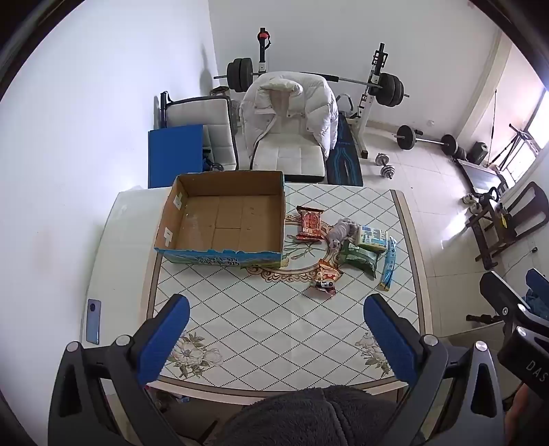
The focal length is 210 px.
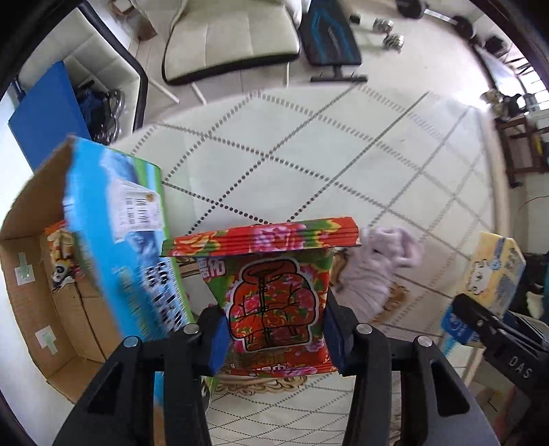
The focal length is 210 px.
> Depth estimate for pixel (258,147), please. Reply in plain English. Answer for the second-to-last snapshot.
Somewhere near 122 cm.
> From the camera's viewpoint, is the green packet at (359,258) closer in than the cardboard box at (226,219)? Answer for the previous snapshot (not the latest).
yes
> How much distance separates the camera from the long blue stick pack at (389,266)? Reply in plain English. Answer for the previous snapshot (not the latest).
Roughly 53 cm from the viewpoint.
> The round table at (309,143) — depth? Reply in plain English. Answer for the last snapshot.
Roughly 16 cm from the viewpoint.
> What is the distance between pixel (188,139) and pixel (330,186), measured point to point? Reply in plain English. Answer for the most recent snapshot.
I'd say 12 cm.
